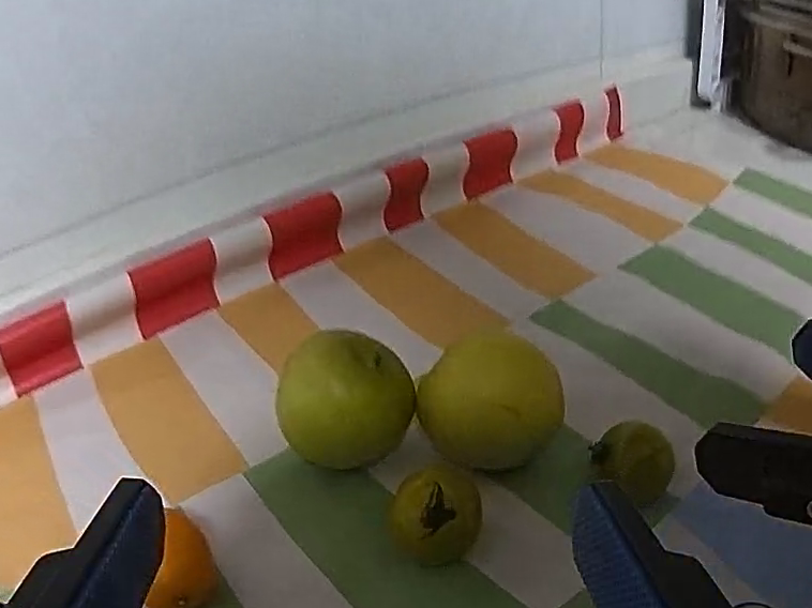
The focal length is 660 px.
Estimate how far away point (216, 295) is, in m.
0.34
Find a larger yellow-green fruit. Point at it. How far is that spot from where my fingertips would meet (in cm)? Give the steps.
Where the fingertips would meet: at (366, 488), depth ≈ 13.1 cm
Larger yellow-green fruit: at (491, 403), depth ≈ 21.1 cm
Ahead = object depth - fingertip depth = 21.1 - 13.1 = 8.0 cm
Right of the fingertips ≈ 4.1 cm
Down from the fingertips ≈ -0.7 cm
Straight-line distance = √(ahead² + right² + down²) = √(8.0² + 4.1² + (-0.7)²) = 9.0 cm
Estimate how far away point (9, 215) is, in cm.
27.7
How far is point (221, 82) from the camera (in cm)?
31.2
